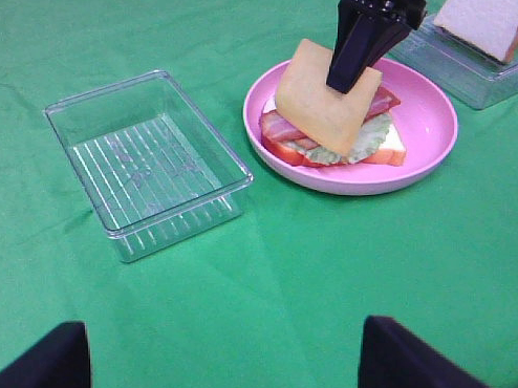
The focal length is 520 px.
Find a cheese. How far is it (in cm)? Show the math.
Position in the image: (327, 115)
Edge pixels: (281, 77), (365, 115)
Apparent size = √((365 − 281)² + (115 − 77)²) = 92 px
Actual size ≈ 8.6 cm
Depth = focal length × actual size / apparent size = 520 × 8.6 / 92 = 48.6 cm
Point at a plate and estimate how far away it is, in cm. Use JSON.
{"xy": [426, 119], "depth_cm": 54.1}
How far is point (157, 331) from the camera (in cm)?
40.0
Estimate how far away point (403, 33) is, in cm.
43.4
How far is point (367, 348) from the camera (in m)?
0.114
